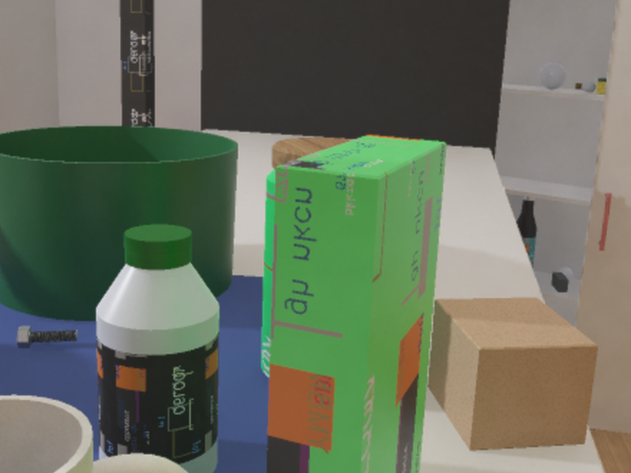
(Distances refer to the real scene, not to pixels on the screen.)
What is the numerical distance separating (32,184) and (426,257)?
33.5 cm

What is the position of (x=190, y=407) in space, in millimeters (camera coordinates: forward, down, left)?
(347, 77, 57)

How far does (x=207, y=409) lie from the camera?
1.168 ft

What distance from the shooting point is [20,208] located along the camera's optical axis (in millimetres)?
534

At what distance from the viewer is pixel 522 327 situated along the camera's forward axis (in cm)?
41.4

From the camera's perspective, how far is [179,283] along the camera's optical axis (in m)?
0.340

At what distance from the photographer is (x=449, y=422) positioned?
0.429 m

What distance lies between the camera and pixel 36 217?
53.1cm

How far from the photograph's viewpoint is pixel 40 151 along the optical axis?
0.670 meters

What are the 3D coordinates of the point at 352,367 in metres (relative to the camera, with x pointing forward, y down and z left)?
(0.238, 0.041, -0.011)

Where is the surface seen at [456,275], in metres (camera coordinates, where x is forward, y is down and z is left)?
(0.687, 0.036, -0.128)

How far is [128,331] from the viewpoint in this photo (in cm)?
33.1

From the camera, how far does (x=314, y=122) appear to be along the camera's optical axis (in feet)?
5.004
